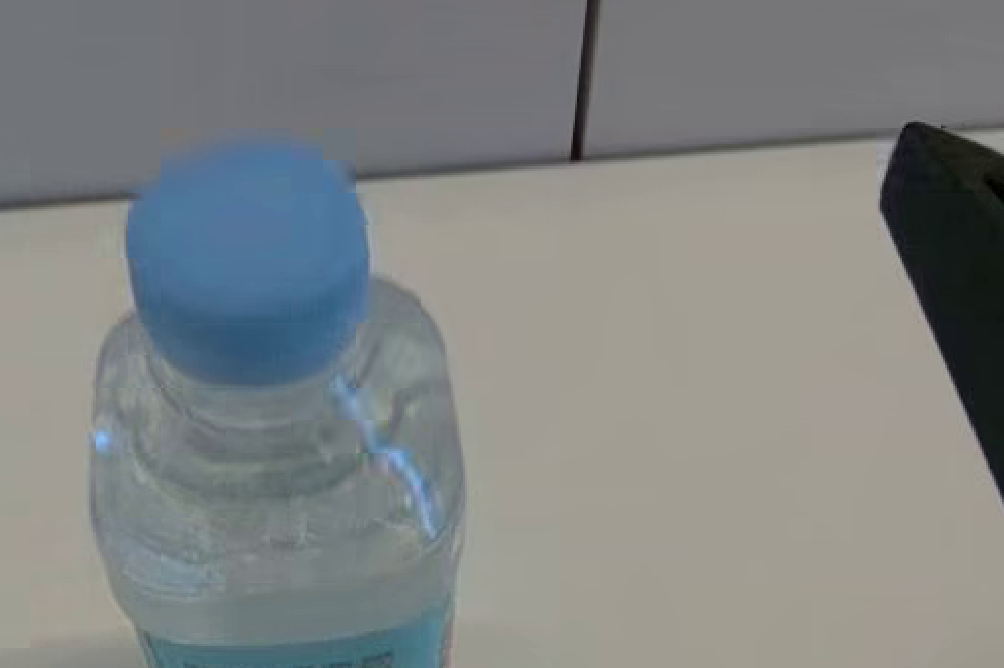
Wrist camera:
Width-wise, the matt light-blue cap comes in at 1.2 in.
